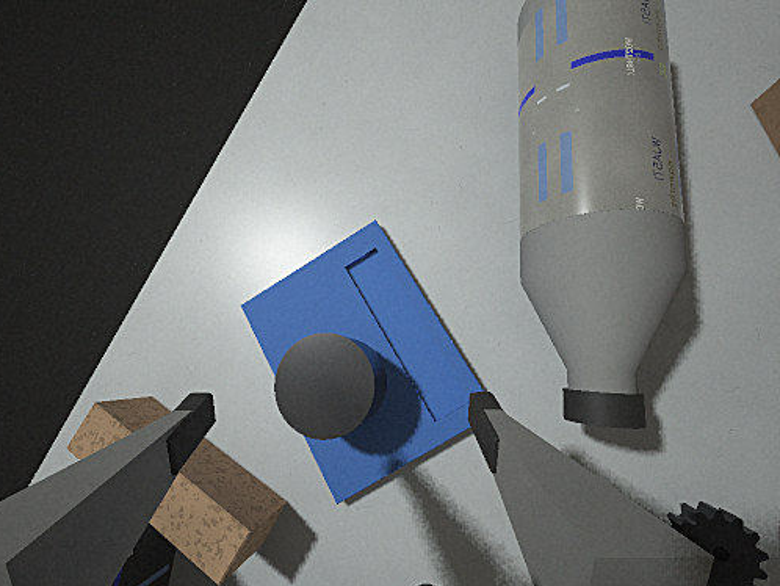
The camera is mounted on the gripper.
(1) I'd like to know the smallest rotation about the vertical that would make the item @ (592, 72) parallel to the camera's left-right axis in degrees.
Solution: around 87°
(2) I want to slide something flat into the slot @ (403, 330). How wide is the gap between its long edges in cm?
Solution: around 2 centimetres
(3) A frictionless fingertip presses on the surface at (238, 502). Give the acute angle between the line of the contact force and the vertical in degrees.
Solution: around 90°
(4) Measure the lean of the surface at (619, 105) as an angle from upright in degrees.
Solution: around 90°
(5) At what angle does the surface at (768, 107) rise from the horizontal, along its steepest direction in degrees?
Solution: around 90°
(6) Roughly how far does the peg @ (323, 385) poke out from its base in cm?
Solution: around 4 centimetres
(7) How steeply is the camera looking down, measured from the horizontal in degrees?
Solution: around 76°
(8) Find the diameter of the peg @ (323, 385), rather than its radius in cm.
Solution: around 5 centimetres
